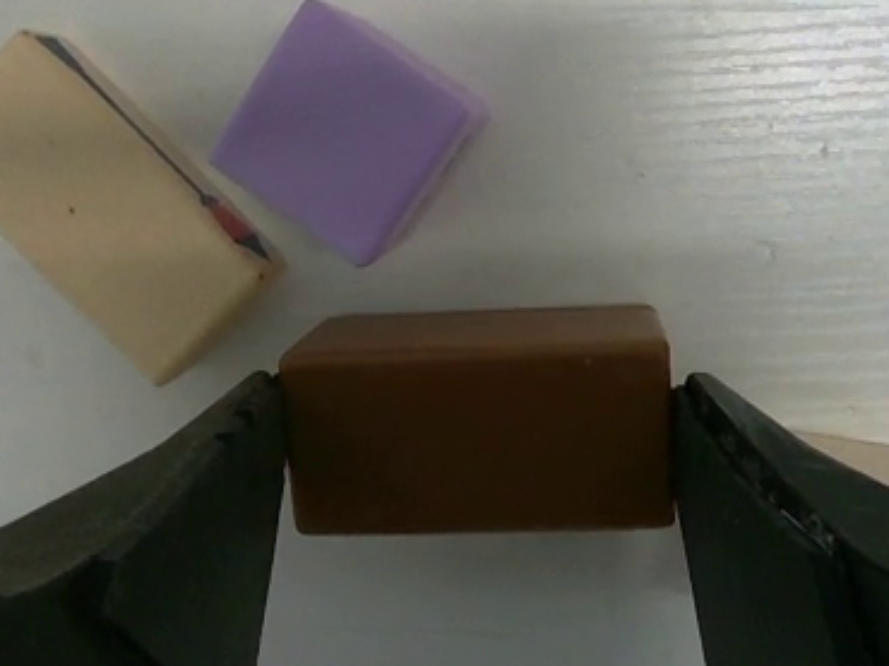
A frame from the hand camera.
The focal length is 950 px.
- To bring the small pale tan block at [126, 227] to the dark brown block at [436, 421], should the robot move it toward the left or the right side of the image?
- Right.
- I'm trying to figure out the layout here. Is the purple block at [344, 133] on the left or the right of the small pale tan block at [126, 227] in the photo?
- Right.
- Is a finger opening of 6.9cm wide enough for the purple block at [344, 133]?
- Yes.
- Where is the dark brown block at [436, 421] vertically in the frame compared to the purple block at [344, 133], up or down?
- Down.
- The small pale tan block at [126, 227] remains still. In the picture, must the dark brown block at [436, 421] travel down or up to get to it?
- Up.
